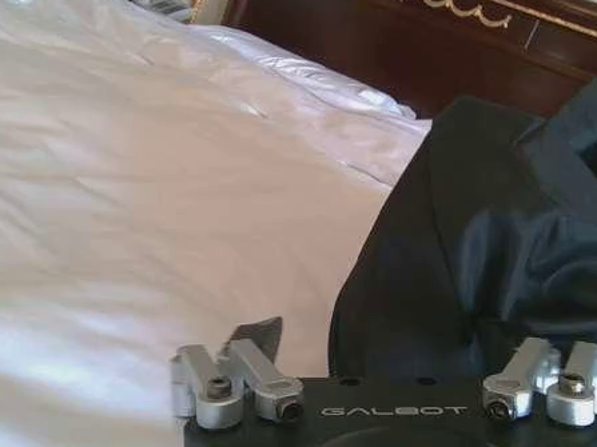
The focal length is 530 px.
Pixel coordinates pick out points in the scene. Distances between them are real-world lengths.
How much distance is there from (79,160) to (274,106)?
546mm

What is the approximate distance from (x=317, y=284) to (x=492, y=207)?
21.4 cm

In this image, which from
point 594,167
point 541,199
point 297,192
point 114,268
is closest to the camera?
point 541,199

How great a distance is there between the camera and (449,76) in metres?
1.810

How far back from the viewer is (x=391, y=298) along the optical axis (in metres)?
0.236

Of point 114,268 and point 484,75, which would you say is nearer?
point 114,268

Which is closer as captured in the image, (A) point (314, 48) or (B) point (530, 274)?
(B) point (530, 274)

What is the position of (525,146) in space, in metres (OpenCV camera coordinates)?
(0.106, -0.036, 0.235)

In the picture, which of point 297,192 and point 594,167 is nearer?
point 594,167

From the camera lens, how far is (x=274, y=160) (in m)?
0.691

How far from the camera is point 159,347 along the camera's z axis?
281 mm

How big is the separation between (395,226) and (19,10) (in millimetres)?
1144

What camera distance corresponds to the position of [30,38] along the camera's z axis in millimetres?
889

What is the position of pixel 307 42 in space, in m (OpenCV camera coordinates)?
(0.040, -0.725, 2.086)

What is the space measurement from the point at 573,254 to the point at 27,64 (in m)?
0.671

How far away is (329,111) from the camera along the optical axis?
0.994m

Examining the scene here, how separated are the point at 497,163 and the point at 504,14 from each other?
1711 millimetres

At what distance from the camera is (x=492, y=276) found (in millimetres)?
229

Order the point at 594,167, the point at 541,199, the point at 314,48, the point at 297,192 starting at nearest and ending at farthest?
the point at 541,199 → the point at 594,167 → the point at 297,192 → the point at 314,48

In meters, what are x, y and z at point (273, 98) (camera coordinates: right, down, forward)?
(-0.045, -0.234, 0.983)

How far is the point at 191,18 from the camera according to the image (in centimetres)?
231.4

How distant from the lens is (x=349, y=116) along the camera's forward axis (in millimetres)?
983

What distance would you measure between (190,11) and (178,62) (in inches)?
52.62
